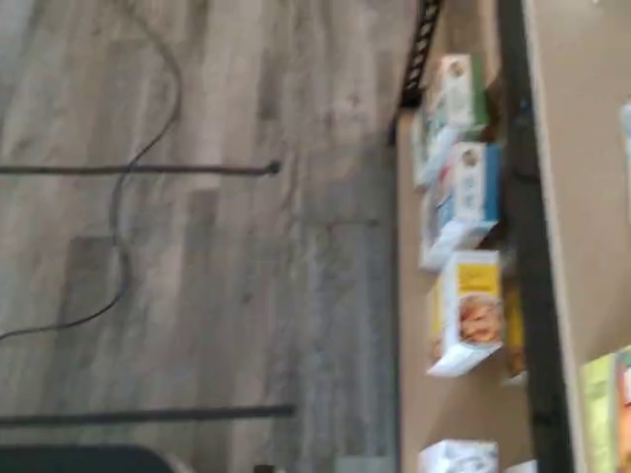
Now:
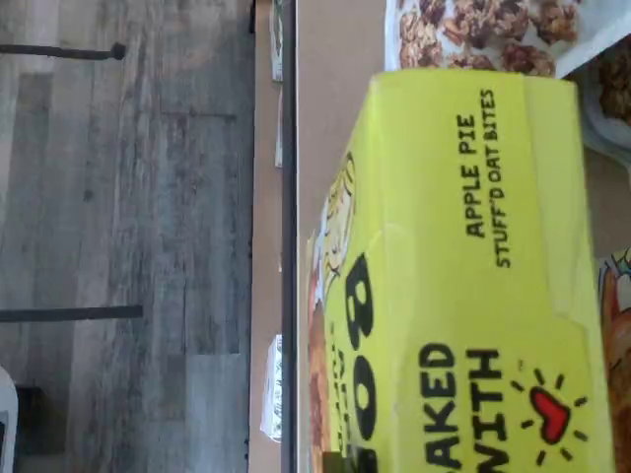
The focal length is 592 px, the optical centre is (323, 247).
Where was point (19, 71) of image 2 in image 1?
[191, 188]
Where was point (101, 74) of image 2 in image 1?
[259, 188]
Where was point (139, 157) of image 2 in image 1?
[292, 262]
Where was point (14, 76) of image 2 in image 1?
[186, 193]
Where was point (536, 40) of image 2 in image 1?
out of view
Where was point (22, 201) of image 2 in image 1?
[190, 304]
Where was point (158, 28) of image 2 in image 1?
[307, 146]
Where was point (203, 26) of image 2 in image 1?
[346, 142]
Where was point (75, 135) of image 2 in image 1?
[236, 243]
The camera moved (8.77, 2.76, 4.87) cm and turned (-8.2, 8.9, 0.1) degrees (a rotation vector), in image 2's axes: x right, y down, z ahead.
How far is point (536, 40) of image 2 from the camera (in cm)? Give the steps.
In image 1: out of view, so can't triangulate
Depth by eye ≈ 21.4 cm
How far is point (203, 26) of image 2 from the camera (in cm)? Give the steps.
In image 1: (346, 142)
Lens distortion: small
With the camera's turn undone = (346, 142) rotated by (8.2, -8.9, -0.1) degrees = (252, 51)
Shift in x = 252 - 203 = 49 px
Pixels from centre = 252 - 323 = -71 px
Depth = (focal length * move right - pixels from centre * move ahead) / shift = (592 * 8.77 - (-71) * 4.87) / 49 = (5191.84 - (-345.77)) / 49 = 5537.61 / 49 = 113.0 cm
